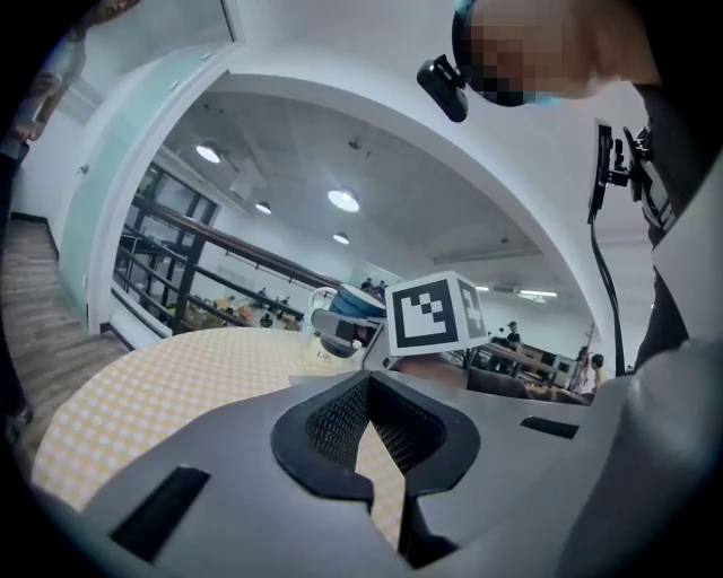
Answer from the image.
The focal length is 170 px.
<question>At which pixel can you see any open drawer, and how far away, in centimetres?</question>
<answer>I can't tell, because I don't see any open drawer.</answer>
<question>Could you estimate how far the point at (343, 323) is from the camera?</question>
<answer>18.2 centimetres</answer>
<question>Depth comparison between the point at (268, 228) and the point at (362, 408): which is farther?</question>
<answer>the point at (268, 228)</answer>
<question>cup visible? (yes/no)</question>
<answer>yes</answer>
